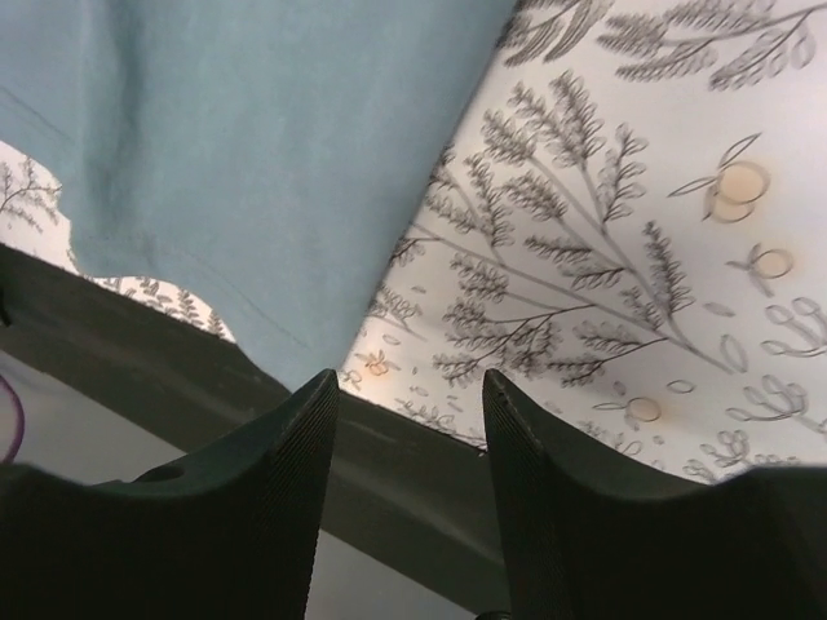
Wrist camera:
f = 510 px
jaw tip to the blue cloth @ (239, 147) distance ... 9.9 cm
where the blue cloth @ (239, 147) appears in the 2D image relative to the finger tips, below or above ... above
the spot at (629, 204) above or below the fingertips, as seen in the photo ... above
